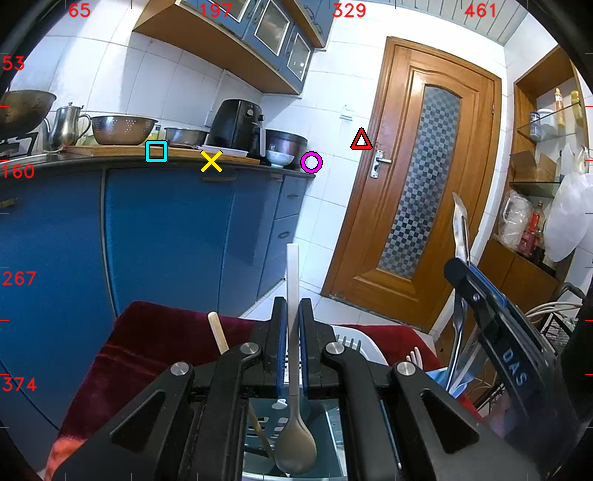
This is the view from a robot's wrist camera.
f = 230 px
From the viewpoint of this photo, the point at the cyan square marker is 0.396 metres away.
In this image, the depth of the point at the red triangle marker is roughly 1.273 metres.
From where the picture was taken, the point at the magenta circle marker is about 1.425 metres away.
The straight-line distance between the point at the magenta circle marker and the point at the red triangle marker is 0.368 metres.
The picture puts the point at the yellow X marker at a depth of 0.582 metres.
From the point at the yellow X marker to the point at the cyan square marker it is 0.201 metres.
